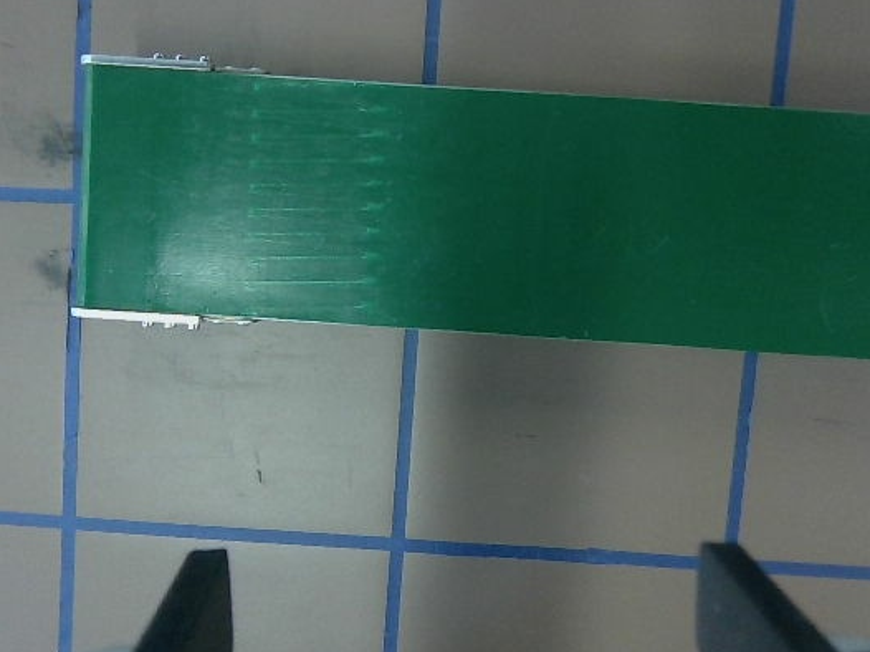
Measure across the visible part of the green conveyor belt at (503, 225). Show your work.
Physical size ≈ 14.7 cm
Endpoints: (496, 332), (512, 91)
Apparent size = √((512 − 496)² + (332 − 91)²) = 242 px
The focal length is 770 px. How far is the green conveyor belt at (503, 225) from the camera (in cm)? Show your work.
Depth = focal length × physical size / apparent size = 770 × 14.7 / 242 = 46.8 cm
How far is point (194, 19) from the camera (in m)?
0.531
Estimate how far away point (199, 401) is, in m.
0.551
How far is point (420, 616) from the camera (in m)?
0.560
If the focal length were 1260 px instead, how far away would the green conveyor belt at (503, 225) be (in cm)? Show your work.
Depth = focal length × physical size / apparent size = 1260 × 14.7 / 242 = 76.5 cm
